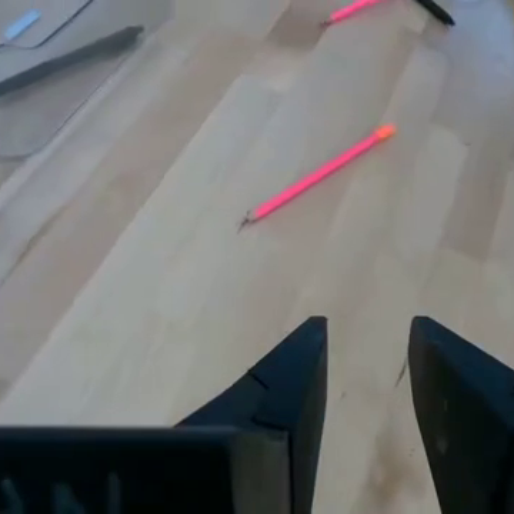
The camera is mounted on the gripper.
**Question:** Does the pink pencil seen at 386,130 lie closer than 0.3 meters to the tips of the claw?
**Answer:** No

